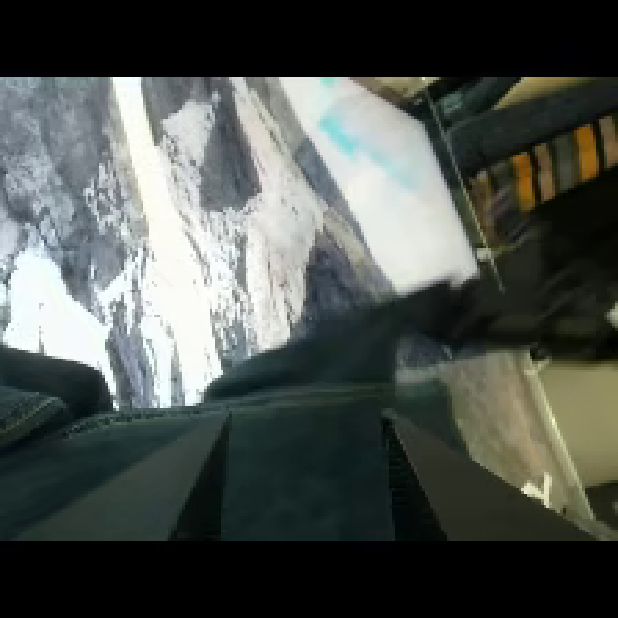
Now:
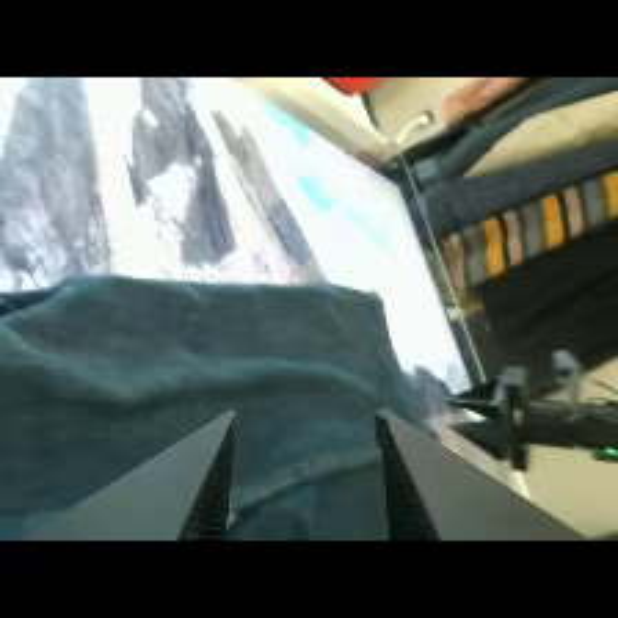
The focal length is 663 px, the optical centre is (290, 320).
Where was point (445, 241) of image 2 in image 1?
[473, 179]
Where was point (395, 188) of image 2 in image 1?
[420, 125]
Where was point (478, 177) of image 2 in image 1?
[507, 109]
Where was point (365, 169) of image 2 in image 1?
[388, 106]
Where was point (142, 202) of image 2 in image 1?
[157, 143]
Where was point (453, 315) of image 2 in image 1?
[482, 256]
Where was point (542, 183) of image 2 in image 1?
[575, 113]
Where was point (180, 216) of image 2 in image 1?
[199, 158]
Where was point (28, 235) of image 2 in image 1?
[33, 185]
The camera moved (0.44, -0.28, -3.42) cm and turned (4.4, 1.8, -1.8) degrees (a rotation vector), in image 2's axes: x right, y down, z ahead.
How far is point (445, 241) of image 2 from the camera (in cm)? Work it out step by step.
Same point in image 1: (473, 179)
Lens distortion: small
Corrected for the turn = (473, 179) rotated by (-4.4, -1.8, 1.8) degrees = (452, 238)
Parallax in x = 452 - 445 = 7 px, too small to triangulate
Estimated depth: about 142.8 cm
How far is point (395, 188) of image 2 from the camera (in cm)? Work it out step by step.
Same point in image 1: (420, 125)
Lens distortion: small
Corrected for the turn = (420, 125) rotated by (-4.4, -1.8, 1.8) degrees = (401, 184)
Parallax in x = 401 - 395 = 6 px, too small to triangulate
Estimated depth: about 142.1 cm
